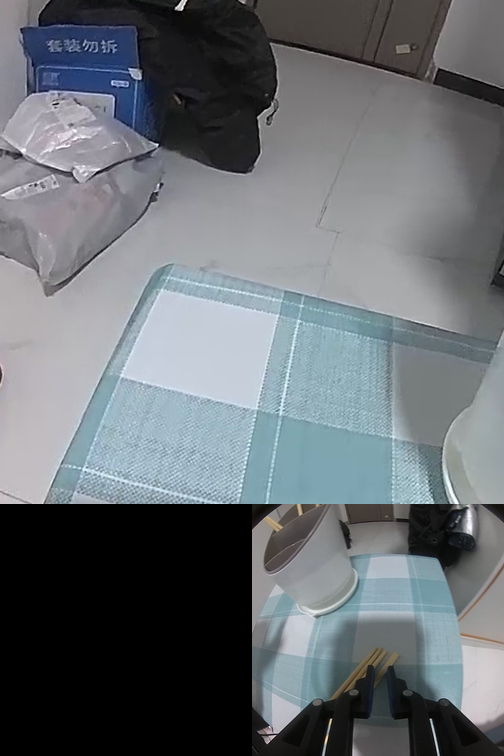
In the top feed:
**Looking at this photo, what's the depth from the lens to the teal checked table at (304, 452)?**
25.7 cm.

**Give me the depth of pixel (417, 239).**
123.1 cm.

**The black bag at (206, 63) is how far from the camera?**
119.6 cm.

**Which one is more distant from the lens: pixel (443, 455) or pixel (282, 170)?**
Pixel (282, 170).

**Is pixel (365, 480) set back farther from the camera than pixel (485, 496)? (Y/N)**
Y.

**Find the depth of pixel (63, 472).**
23.3 cm.

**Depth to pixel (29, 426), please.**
73.2 cm.

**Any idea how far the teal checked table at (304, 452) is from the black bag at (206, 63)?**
108.0 cm.

